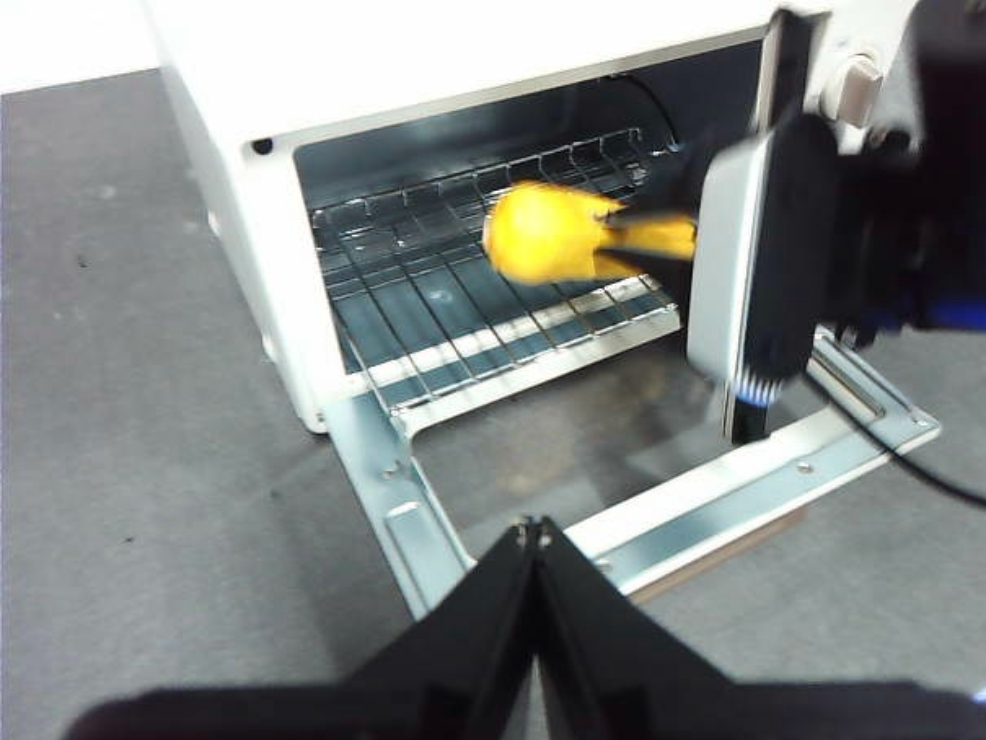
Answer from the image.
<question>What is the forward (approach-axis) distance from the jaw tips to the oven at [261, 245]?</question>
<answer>195 millimetres</answer>
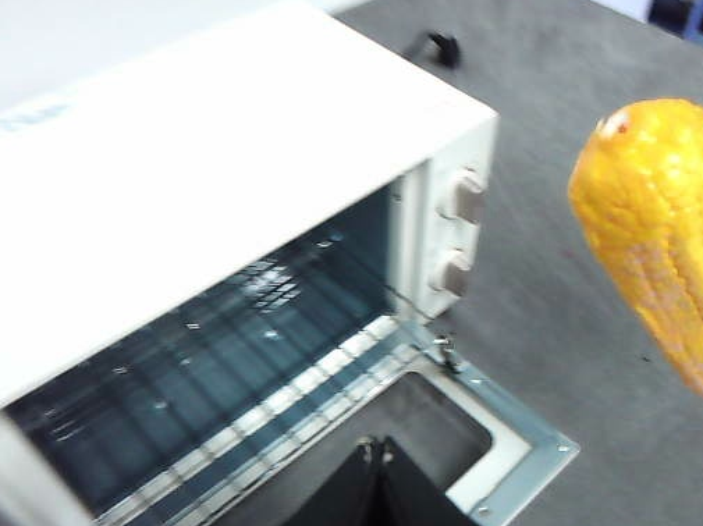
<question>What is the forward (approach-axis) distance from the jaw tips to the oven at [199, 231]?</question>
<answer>229 millimetres</answer>
